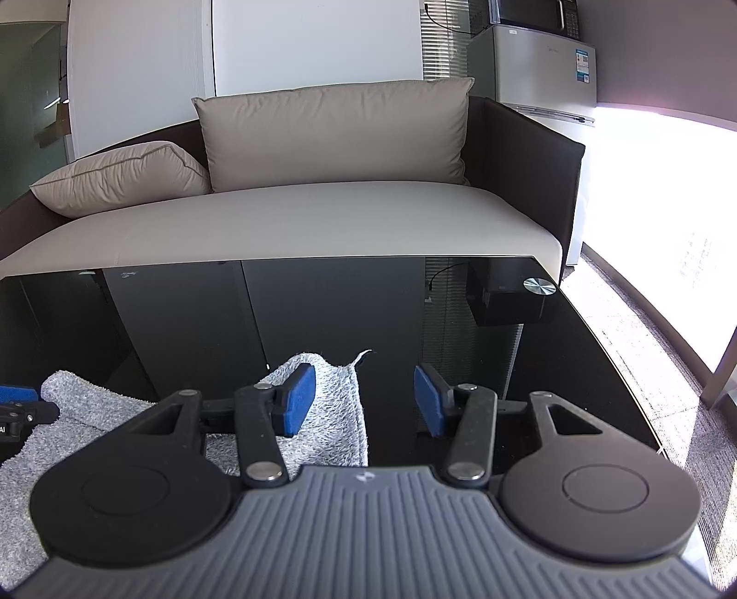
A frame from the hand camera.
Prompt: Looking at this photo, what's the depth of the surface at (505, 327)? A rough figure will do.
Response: Looks like 28 centimeters.

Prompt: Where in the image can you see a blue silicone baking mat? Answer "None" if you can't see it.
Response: None

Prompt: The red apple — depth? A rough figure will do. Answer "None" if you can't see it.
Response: None

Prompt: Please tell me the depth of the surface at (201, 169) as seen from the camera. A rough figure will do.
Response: The surface at (201, 169) sits about 118 centimeters away.

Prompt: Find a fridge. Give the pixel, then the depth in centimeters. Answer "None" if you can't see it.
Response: (539, 69), 98 centimeters

